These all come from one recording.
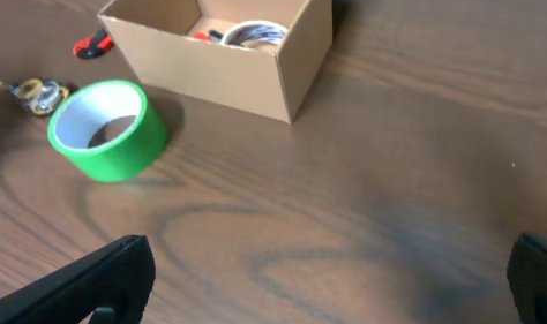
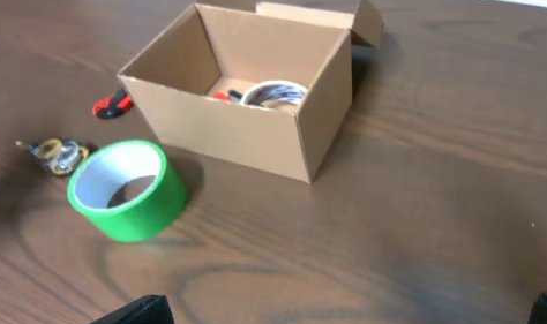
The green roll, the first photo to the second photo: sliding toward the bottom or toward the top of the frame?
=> toward the bottom
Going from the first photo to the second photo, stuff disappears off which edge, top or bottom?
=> bottom
